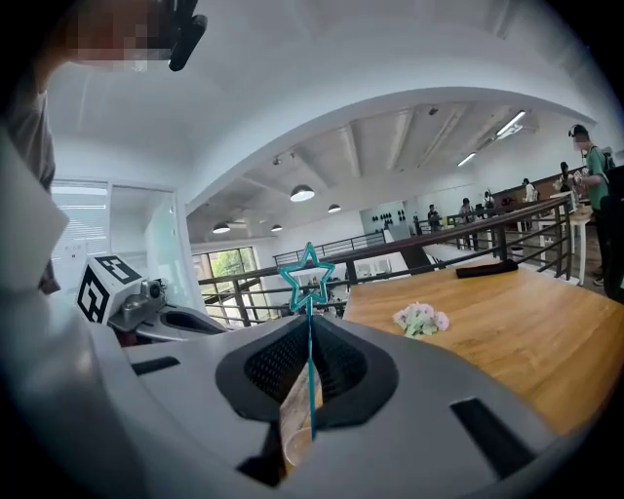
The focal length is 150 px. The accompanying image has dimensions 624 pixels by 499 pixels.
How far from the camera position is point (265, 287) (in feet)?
21.329

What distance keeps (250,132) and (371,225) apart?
5821 millimetres

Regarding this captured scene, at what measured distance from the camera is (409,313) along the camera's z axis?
398 mm

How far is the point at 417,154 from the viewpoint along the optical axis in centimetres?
389.7

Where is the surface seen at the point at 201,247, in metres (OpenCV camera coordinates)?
(-3.506, 0.023, 3.975)

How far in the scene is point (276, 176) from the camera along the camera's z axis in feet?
13.450

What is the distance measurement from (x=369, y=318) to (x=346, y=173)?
5.584 metres

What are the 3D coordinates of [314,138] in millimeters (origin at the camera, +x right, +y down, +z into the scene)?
(32, -2594, 3090)

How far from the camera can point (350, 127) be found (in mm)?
2802

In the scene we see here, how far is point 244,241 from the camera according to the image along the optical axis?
532.4 cm

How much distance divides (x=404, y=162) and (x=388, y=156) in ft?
2.641

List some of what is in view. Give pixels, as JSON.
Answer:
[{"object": "star stick", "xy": [310, 362]}]

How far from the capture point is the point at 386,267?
5.627m

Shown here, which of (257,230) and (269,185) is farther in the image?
(257,230)

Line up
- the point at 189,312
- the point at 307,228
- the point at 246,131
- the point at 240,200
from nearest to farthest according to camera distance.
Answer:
the point at 189,312, the point at 246,131, the point at 240,200, the point at 307,228

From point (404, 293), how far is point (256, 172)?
13.908 ft

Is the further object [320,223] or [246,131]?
[320,223]

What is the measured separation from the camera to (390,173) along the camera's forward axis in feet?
16.857
